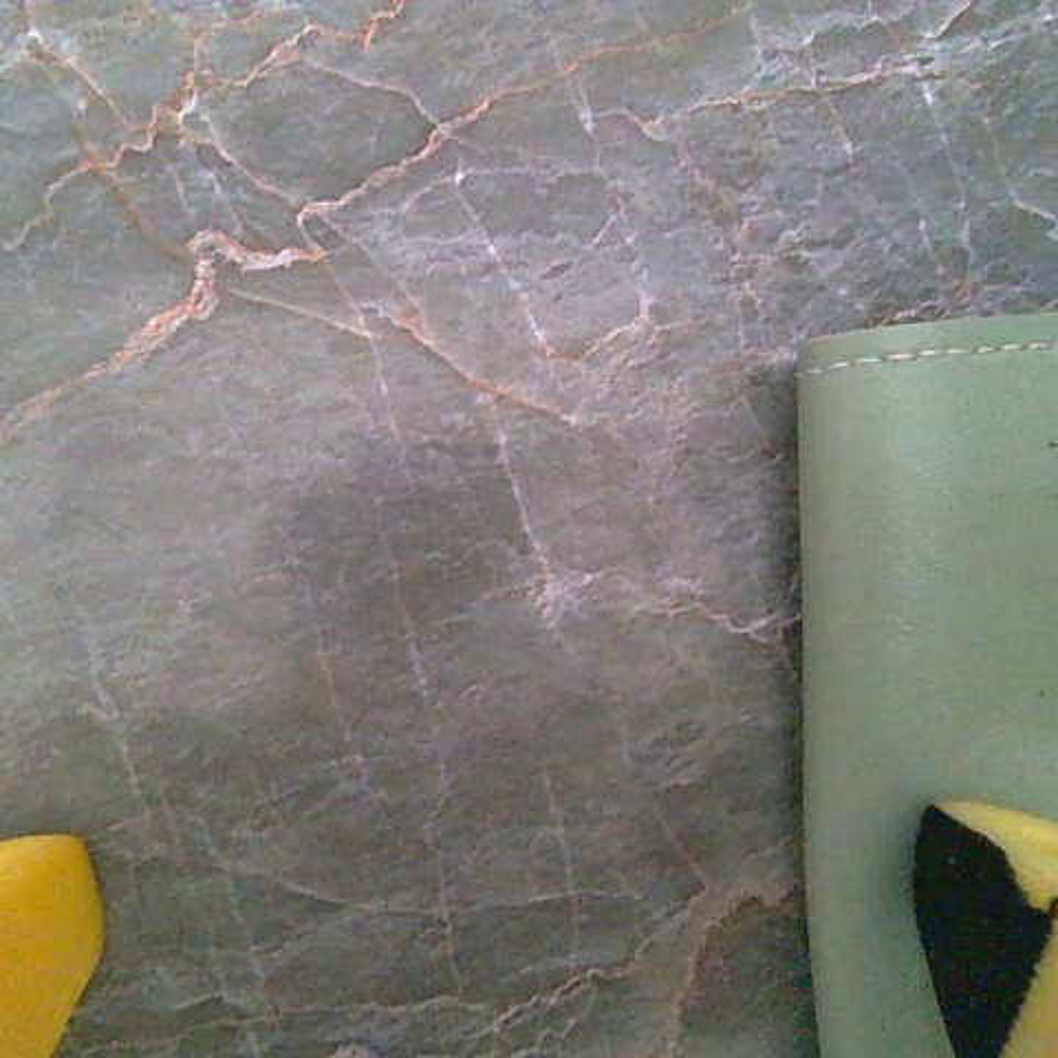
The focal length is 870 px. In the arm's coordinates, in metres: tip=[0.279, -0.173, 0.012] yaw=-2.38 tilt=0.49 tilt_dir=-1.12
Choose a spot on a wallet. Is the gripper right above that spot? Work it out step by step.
Wallet: pixel (1001, 468)
Spot straight below the gripper: (487, 837)
Offset right in the image ≈ 0.054 m
Offset up in the image ≈ 0.040 m
Image right, in the arm's axes = (cos(yaw), sin(yaw)) = (cos(-2.38), sin(-2.38)) = (-0.724, -0.690)
Image up, in the arm's axes = (-sin(yaw), cos(yaw)) = (0.690, -0.724)
Move = offset right * image right + offset up * image up = 0.054 * (-0.724, -0.690) + 0.040 * (0.690, -0.724) = (-0.011, -0.066) m
Goal = tip + move = (0.279, -0.173) + (-0.011, -0.066) = (0.268, -0.239) m
Length of the move = sqrt((-0.011)^2 + (-0.066)^2) = 0.067 m
Lined up (within 0.02 m)? 0.067 >= 0.02, so no
